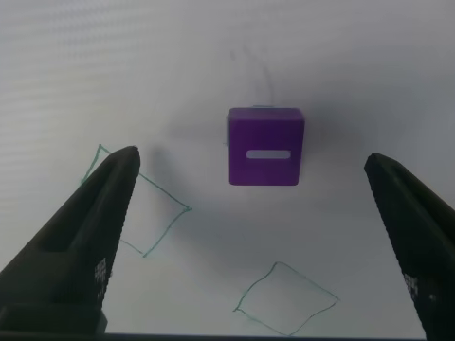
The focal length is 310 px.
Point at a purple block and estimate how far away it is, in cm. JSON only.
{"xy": [264, 128], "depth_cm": 11.9}
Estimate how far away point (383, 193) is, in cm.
11.2
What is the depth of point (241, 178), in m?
0.131
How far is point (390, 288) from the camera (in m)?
0.179
